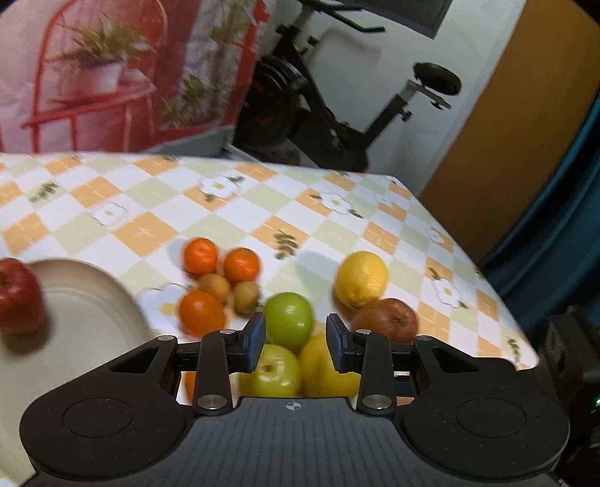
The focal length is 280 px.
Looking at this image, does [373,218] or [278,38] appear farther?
[278,38]

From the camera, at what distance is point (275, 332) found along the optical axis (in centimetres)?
21.4

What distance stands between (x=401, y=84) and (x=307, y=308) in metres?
1.35

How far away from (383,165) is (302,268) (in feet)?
4.20

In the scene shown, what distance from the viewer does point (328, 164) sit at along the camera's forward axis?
1.27m

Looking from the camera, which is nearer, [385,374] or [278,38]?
[385,374]

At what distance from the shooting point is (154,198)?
1.037ft

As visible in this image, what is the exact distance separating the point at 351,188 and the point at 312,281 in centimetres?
25.5

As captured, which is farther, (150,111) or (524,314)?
(150,111)

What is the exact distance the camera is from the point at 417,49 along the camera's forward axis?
98.2 centimetres

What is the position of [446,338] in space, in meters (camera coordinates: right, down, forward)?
(0.191, 0.108, 0.305)

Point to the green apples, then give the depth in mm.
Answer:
[289, 315], 215 mm

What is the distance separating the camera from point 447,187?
30.26 inches

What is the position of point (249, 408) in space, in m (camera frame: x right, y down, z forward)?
(-0.010, 0.036, 0.058)

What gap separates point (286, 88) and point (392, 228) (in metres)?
0.98

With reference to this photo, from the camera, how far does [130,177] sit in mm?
330

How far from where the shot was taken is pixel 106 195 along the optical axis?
291 millimetres

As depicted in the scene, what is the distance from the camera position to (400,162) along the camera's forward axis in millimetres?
1350
